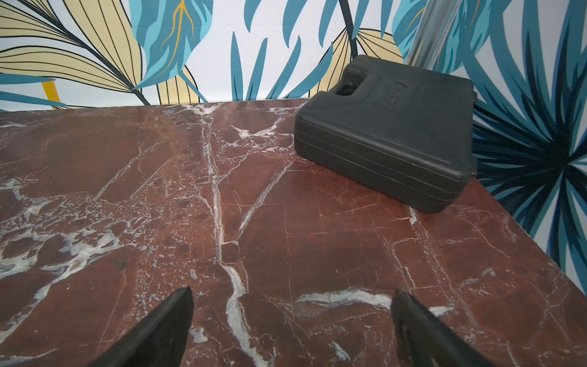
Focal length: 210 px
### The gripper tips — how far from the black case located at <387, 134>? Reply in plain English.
Measured at the fingertips, my distance to the black case located at <387, 134> is 19.4cm.

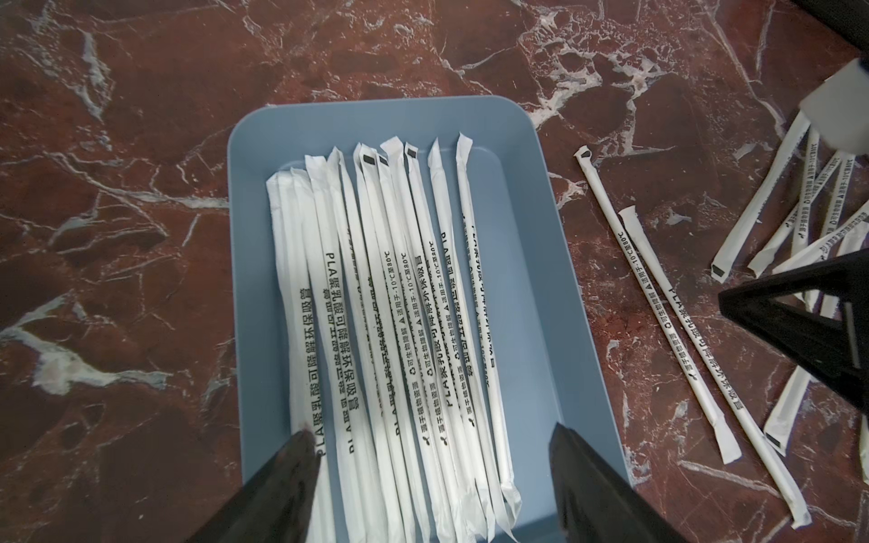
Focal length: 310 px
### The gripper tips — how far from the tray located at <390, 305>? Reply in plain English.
Measured at the fingertips, my distance to the tray located at <390, 305> is 10.4cm.

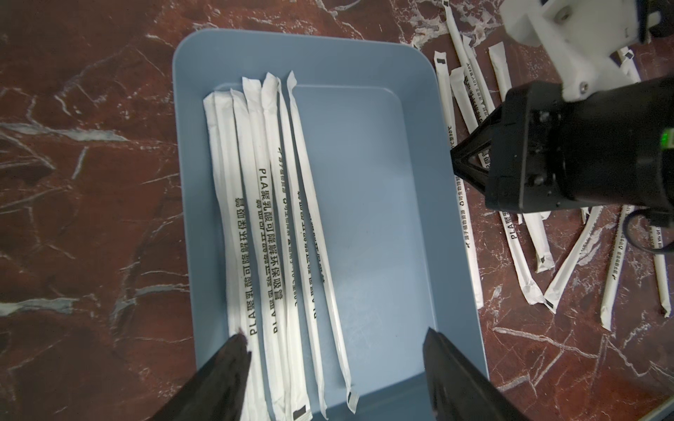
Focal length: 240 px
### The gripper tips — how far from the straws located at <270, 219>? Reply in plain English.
Measured at the fingertips, my distance to the straws located at <270, 219> is 10.1cm.

